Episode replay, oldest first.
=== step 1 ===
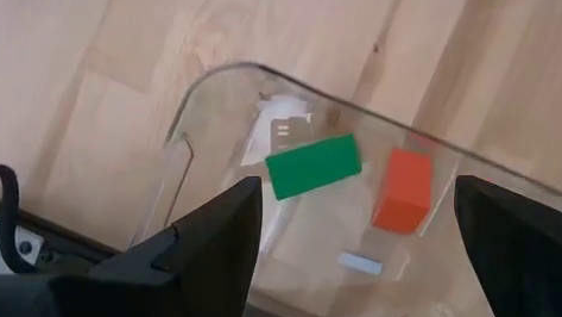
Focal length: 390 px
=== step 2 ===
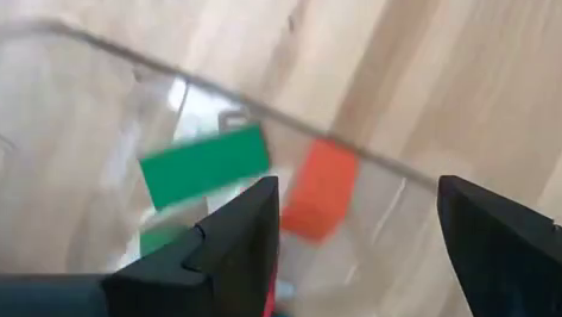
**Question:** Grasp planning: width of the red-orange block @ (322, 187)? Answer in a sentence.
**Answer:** The physical width of the red-orange block @ (322, 187) comes out to 1.2 in.

